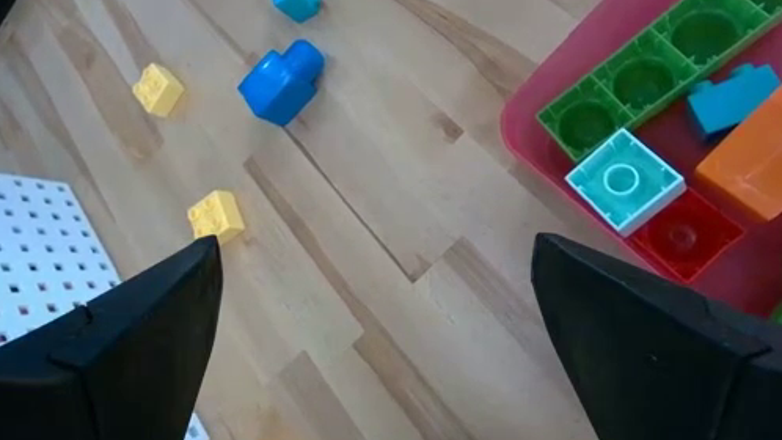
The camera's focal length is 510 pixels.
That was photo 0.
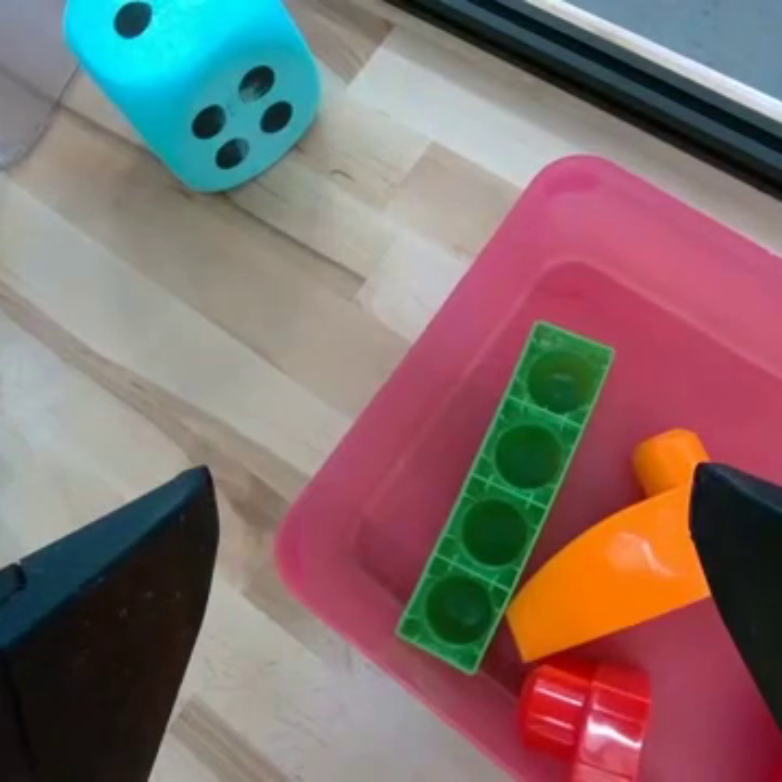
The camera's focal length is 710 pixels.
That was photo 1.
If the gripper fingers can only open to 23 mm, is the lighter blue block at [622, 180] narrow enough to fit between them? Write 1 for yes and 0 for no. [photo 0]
0
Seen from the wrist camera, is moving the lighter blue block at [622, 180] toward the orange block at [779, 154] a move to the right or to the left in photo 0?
Right.
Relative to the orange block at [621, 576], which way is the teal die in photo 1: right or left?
Left.
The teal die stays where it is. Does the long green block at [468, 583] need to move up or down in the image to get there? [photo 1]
Up.
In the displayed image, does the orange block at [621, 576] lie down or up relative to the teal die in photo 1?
Down.
